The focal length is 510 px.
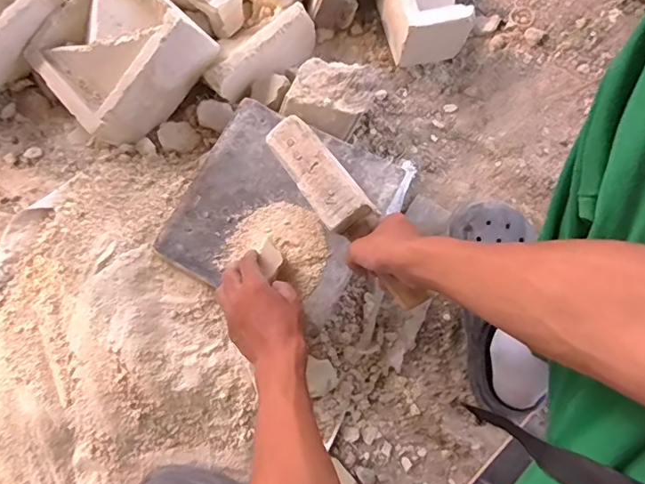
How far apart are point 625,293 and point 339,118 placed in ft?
1.501

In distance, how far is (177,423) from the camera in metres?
0.606

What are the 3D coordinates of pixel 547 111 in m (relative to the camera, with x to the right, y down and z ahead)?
(0.332, -0.193, 0.754)

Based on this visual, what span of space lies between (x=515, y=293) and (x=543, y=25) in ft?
1.962

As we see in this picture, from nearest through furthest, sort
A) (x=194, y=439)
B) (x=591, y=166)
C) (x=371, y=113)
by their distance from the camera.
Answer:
(x=591, y=166) < (x=194, y=439) < (x=371, y=113)

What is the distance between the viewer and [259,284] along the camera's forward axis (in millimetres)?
539

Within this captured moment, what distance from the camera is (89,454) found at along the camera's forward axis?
580 millimetres

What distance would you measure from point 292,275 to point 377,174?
17.1cm

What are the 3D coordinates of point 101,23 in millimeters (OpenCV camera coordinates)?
(-304, -300, 687)

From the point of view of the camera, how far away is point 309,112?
0.680 m

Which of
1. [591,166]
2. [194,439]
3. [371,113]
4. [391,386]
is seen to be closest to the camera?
[591,166]

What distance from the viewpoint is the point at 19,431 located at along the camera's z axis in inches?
23.26

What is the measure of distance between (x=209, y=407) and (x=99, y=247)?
0.246 m

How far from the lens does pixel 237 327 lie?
0.524 m

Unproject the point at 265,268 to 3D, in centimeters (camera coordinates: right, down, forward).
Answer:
(-6.8, 3.1, 59.9)

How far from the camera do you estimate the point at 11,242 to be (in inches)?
26.73

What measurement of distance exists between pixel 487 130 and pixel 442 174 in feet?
0.323

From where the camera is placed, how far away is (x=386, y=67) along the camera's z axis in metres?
0.784

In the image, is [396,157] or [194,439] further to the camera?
[396,157]

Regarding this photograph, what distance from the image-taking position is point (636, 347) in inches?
10.73

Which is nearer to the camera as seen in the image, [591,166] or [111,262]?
[591,166]

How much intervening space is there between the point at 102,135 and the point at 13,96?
21.5 cm

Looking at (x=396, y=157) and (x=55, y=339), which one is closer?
(x=55, y=339)
